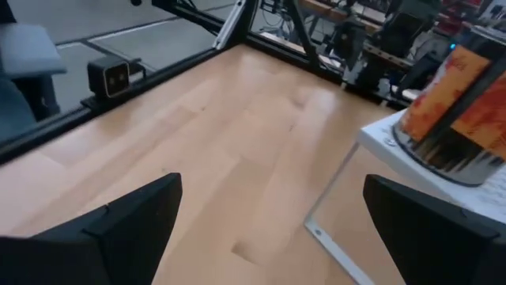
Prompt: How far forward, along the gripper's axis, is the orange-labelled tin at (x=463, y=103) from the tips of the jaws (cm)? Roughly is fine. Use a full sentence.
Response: Measured along the approach axis, the fingertips are short of the orange-labelled tin at (x=463, y=103) by 6 cm.

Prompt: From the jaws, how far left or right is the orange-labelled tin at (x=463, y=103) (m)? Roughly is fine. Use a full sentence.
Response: In the left-right direction, the orange-labelled tin at (x=463, y=103) is displaced from the claw by 0.12 m to the right.

